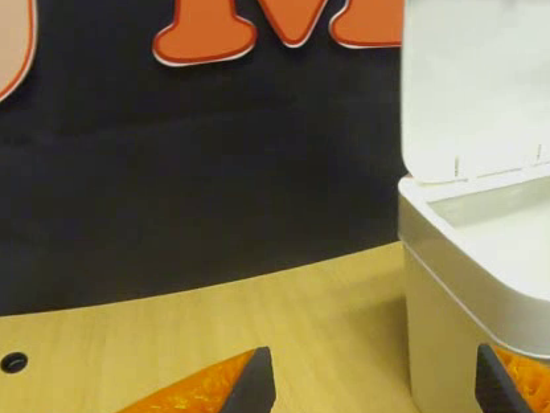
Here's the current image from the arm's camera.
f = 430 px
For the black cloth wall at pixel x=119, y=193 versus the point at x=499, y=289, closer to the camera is the point at x=499, y=289.
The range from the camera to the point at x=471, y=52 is 28.3 cm.
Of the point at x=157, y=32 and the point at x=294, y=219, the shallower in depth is the point at x=157, y=32.
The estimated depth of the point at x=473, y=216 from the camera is 32.9 cm.
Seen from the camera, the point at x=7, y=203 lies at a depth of 51.0 cm.
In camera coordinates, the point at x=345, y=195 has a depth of 62.4 cm.
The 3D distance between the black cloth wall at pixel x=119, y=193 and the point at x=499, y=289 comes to 48.5 cm.
